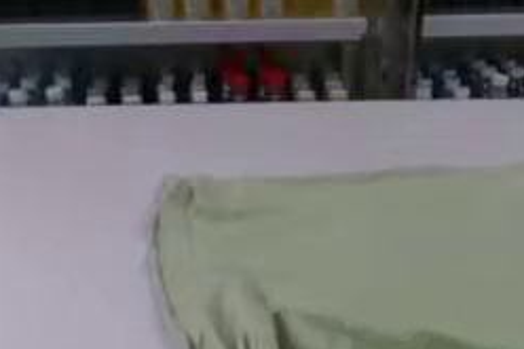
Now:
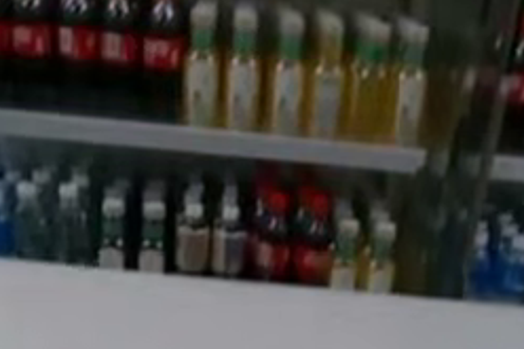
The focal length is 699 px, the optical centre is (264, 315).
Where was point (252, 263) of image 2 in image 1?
hidden
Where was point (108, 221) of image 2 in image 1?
hidden
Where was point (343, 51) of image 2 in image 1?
out of view
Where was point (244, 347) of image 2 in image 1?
[190, 136]
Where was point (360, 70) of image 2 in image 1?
out of view
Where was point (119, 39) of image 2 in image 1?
out of view
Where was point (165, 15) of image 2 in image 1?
out of view
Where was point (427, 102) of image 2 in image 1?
out of view
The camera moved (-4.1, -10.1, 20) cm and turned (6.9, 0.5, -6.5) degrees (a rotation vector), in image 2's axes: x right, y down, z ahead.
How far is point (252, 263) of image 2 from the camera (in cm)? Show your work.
In image 1: hidden, so can't triangulate
Estimated depth ≈ 132.4 cm
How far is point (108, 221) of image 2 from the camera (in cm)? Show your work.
In image 1: hidden, so can't triangulate
Estimated depth ≈ 126.7 cm
